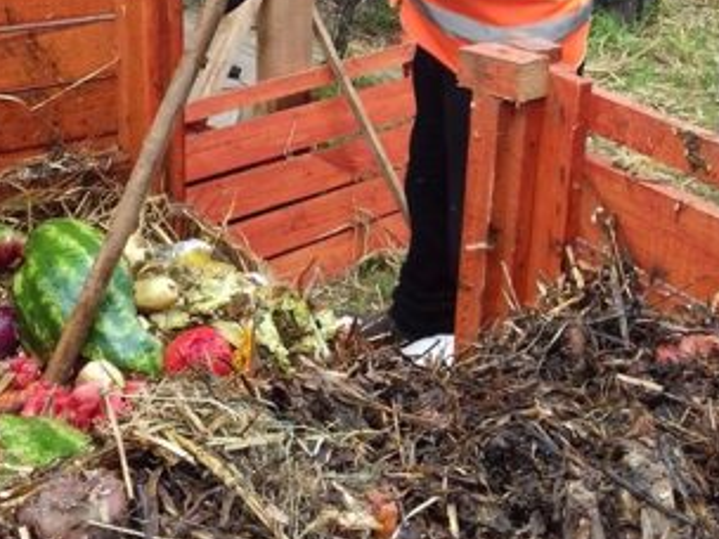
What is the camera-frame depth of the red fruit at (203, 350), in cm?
290.4
